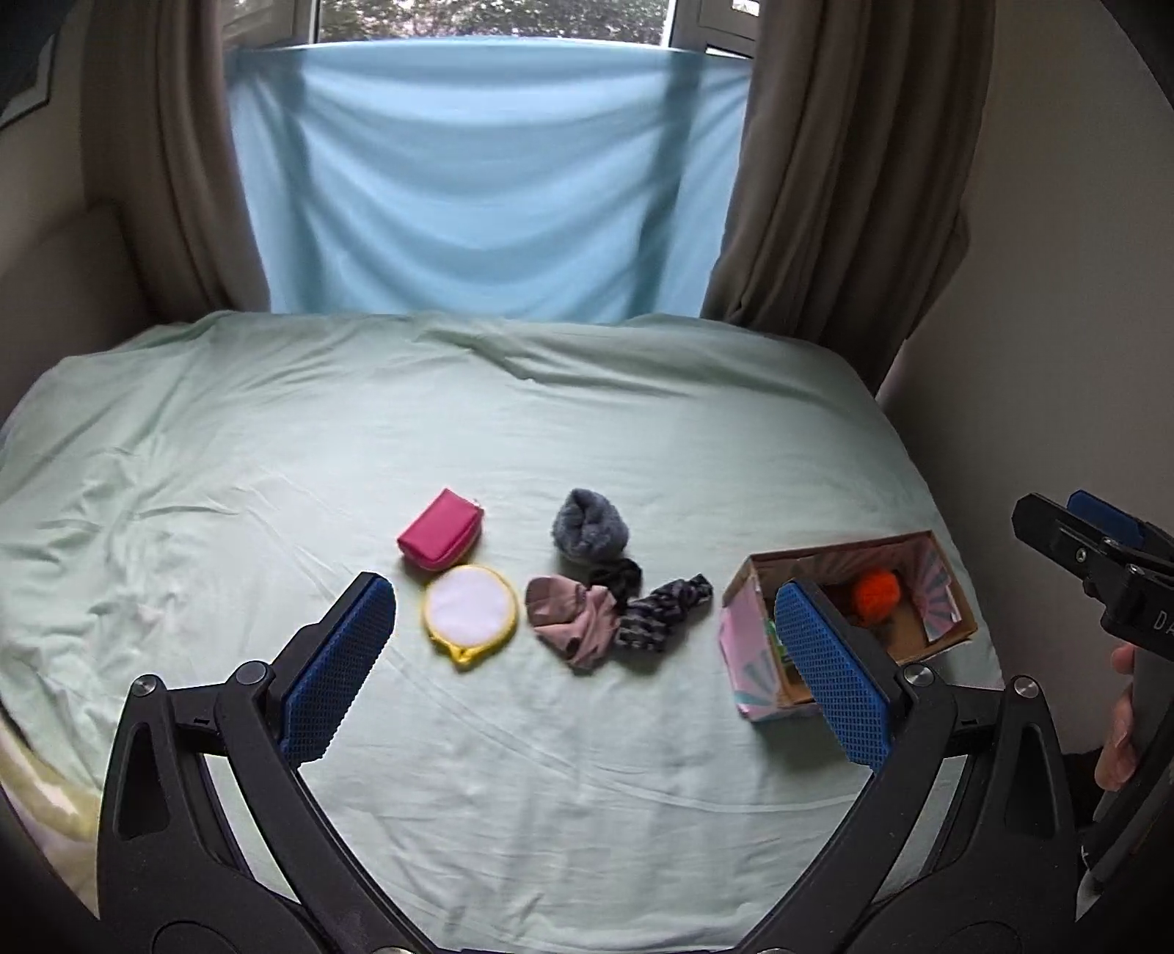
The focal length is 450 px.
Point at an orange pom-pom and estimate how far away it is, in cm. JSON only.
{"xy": [878, 588], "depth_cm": 46.0}
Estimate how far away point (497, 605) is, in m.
0.478
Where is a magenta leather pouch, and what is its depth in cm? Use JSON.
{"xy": [442, 534], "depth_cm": 50.0}
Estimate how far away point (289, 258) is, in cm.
93.1
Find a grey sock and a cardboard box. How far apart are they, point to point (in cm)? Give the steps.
Grey sock: at (588, 531), depth ≈ 49.9 cm
Cardboard box: at (931, 621), depth ≈ 44.9 cm
Difference in the image plane ≈ 49.1 cm
Depth difference = 49.9 − 44.9 = 5.0 cm
Straight-line distance = √(difference in the image plane² + depth difference²) = √(49.1² + 5.0²) = 49.4 cm
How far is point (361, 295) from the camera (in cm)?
103.8
